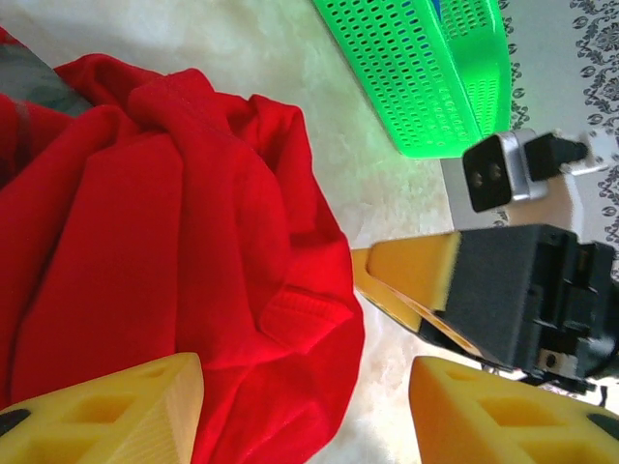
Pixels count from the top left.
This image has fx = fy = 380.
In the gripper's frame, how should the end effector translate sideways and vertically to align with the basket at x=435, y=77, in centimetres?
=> right by 10.9 centimetres, up by 5.1 centimetres
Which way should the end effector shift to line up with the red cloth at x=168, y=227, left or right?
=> left
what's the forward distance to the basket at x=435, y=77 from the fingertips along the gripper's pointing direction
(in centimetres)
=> about 27.5 centimetres
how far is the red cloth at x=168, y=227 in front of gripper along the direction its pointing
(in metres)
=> about 0.037 metres
